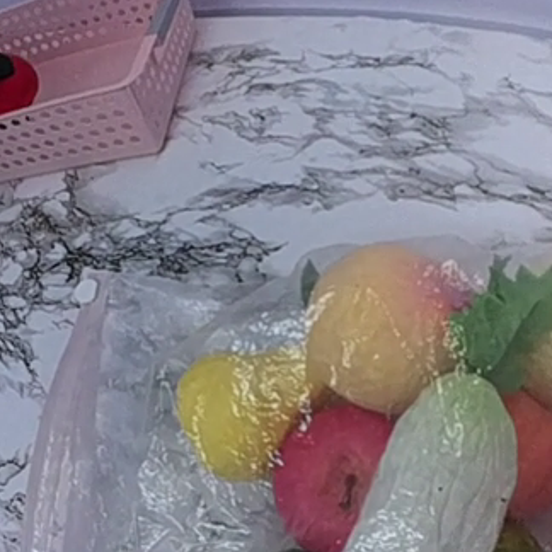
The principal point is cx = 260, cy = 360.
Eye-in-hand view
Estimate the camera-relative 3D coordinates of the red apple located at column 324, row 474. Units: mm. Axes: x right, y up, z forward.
29, -51, 256
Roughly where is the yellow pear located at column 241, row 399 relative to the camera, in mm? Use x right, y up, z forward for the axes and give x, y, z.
-9, -18, 272
